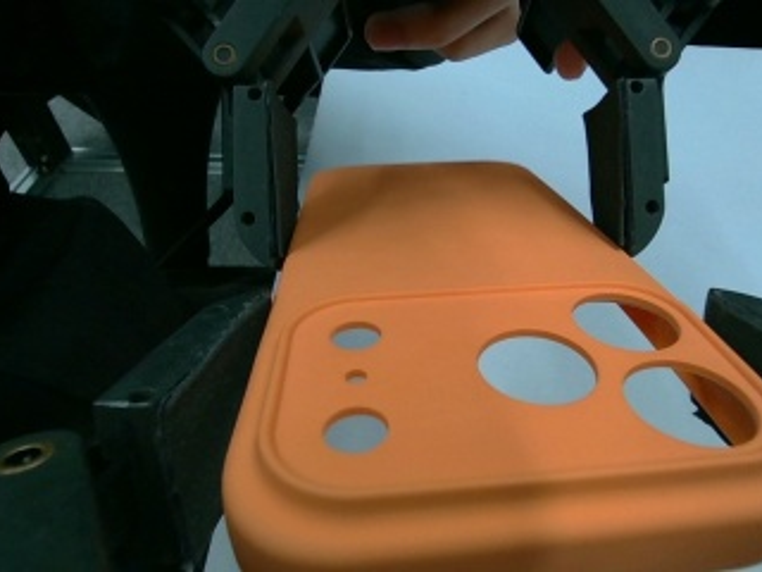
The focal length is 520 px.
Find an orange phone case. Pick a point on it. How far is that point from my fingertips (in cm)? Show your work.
Where the fingertips would meet: at (483, 315), depth: about 11.2 cm
Orange phone case: at (448, 260), depth: about 9.7 cm
Forward = object depth - fingertip depth = 9.7 - 11.2 = -1.5 cm
Right of the fingertips: about -0.8 cm
Down from the fingertips: about -1.1 cm
Distance = sqrt(forward^2 + right^2 + down^2) = sqrt((-1.5)^2 + (-0.8)^2 + (-1.1)^2) = 2.0 cm
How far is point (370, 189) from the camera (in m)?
0.146
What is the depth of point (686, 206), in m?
0.343
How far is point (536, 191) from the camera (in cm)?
14.5
